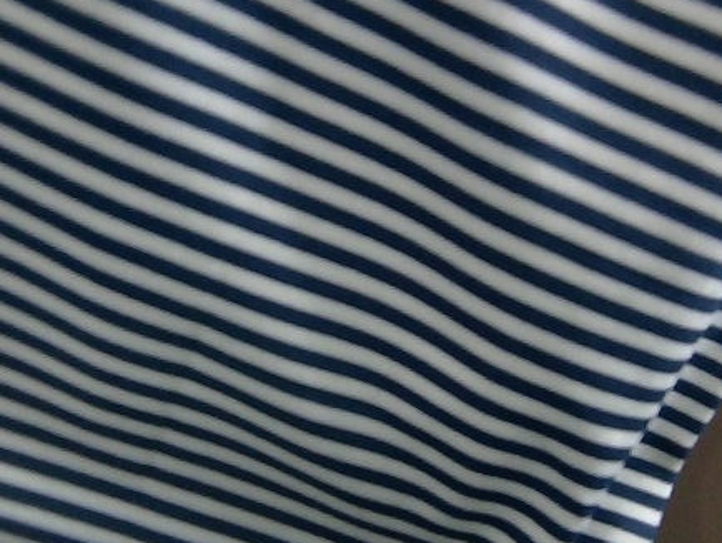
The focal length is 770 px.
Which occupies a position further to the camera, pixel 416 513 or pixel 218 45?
pixel 416 513

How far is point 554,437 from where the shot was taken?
0.521ft

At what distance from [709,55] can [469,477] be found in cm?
9.7

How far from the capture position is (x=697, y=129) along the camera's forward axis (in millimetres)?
149

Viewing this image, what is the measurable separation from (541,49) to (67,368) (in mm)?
110

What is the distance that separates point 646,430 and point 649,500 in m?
0.02

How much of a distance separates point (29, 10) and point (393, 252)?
0.08 meters

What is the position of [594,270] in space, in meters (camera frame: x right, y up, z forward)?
(0.046, 0.000, 0.151)

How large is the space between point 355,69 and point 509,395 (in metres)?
0.07

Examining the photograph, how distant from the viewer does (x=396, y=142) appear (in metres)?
0.15

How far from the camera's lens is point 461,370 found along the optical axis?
0.507ft

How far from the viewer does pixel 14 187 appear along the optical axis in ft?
0.46

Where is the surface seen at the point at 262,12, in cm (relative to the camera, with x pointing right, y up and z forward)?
(-1.7, 4.6, 14.0)

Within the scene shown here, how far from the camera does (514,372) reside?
15.4cm

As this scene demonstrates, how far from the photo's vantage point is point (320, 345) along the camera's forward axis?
0.15 m

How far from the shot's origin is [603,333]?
0.499 ft

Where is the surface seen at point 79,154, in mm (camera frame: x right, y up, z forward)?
(-50, 21, 140)

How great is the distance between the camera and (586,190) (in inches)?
5.83

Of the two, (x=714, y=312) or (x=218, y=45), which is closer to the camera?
(x=218, y=45)

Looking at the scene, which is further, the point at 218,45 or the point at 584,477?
the point at 584,477

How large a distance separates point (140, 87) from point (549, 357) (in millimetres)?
92
